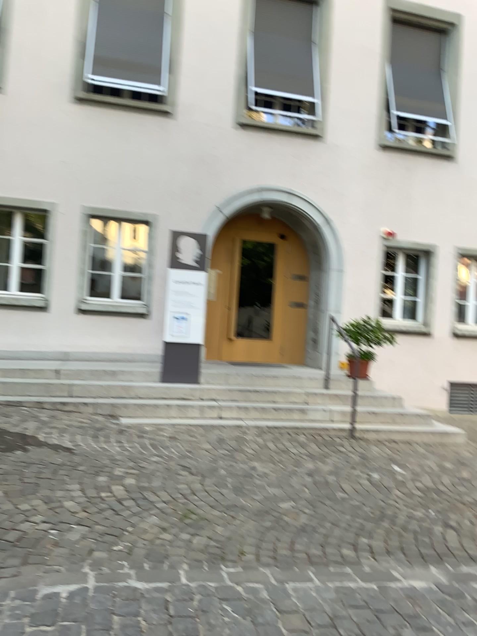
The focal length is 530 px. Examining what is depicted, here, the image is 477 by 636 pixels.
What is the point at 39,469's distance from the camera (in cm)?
406

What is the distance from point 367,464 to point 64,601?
322 cm

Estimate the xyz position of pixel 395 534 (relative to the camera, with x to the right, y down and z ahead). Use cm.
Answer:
(104, 147, 350)

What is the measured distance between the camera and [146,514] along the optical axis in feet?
11.4

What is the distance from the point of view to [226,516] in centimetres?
356

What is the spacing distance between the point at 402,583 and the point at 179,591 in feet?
3.92

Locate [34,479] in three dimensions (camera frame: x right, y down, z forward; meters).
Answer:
(-1.48, 1.23, 3.85)

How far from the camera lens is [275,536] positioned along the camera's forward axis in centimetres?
331

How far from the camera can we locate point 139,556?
115 inches

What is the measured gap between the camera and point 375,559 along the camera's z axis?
311cm

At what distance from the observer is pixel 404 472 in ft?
15.8

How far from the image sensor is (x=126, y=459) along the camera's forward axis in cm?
454

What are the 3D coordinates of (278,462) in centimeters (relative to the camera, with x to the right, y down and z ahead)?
(37, 138, 483)

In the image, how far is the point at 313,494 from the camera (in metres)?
4.10
